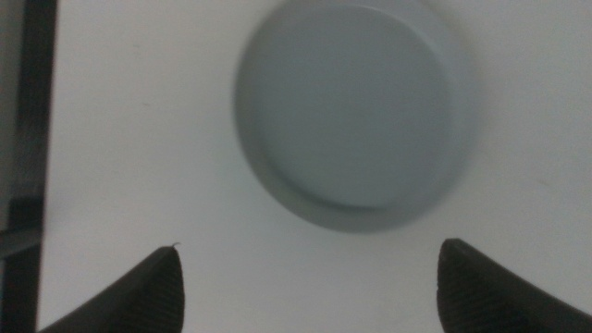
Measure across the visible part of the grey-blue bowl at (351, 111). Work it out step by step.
Physical size ≈ 18.9 cm
Edges: (235, 116), (476, 116)
Apparent size = 476 - 235 = 241 px
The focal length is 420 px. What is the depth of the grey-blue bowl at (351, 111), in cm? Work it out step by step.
Depth = focal length · physical size / apparent size = 420 · 18.9 / 241 = 32.9 cm
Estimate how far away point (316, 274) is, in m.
0.32
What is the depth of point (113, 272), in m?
0.32
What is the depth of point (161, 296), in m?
0.10
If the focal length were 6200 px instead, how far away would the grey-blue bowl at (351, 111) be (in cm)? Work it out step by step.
Depth = focal length · physical size / apparent size = 6200 · 18.9 / 241 = 486.2 cm
